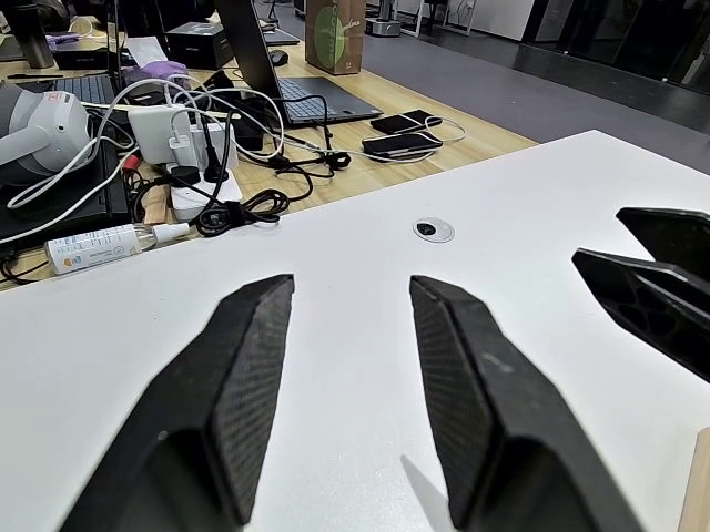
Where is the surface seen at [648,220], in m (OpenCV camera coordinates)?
(0.152, -0.028, 0.173)

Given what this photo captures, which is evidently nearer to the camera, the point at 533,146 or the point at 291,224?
the point at 291,224

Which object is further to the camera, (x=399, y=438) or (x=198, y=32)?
(x=198, y=32)

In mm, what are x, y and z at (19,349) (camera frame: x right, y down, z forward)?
(-297, 68, 297)

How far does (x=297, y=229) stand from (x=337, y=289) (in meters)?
0.124

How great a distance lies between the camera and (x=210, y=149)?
1.571ft

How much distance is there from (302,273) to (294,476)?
0.706ft

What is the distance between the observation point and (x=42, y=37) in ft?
3.032

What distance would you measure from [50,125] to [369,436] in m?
0.531

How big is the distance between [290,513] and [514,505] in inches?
8.70

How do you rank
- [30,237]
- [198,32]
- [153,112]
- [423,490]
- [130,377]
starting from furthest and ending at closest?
[198,32] > [153,112] > [30,237] > [130,377] > [423,490]

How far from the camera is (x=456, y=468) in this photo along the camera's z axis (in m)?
0.065

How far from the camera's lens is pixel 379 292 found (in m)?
0.385

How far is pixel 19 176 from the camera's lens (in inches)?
16.80

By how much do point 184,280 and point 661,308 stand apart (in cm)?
39.1

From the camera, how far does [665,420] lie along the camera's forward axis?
0.296m

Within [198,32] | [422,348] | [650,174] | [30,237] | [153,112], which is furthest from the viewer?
[198,32]

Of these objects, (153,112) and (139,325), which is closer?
(139,325)

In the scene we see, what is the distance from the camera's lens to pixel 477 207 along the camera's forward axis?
1.761ft

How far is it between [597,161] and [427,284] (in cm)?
82.5

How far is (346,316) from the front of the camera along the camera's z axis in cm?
35.3

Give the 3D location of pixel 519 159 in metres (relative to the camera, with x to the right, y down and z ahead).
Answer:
(0.340, -0.236, 0.687)

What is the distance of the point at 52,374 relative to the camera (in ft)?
0.932
